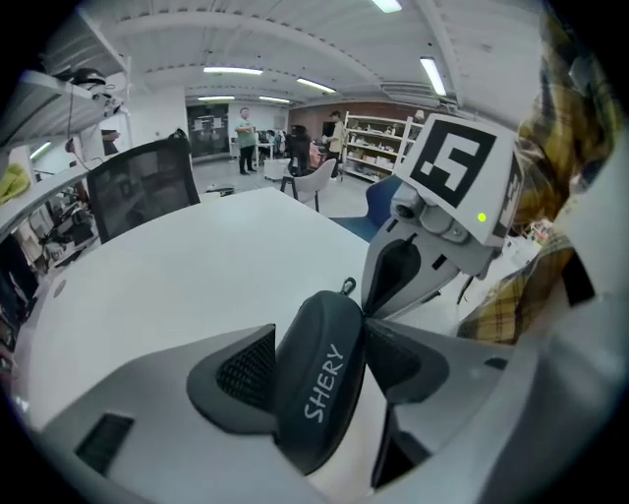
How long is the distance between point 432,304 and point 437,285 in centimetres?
14.7

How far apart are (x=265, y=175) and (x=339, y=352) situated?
3767mm

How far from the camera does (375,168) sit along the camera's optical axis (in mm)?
3840

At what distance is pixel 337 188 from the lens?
3334 millimetres

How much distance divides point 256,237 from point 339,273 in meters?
0.169

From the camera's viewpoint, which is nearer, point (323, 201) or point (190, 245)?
point (190, 245)

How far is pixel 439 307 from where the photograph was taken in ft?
0.639

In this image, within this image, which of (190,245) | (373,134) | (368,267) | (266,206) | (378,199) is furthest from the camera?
(373,134)

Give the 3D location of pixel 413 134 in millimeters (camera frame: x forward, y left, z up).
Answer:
(2691, -2351, 2836)

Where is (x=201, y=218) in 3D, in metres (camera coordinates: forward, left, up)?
(0.299, 0.274, 0.078)

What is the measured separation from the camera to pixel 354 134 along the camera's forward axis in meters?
3.731

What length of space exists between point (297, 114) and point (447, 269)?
22.319 ft

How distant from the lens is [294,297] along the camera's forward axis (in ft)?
0.619

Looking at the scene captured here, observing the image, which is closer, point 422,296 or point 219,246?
point 422,296

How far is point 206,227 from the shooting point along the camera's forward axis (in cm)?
27.5

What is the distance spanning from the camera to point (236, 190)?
2560mm

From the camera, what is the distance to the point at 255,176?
11.034 ft
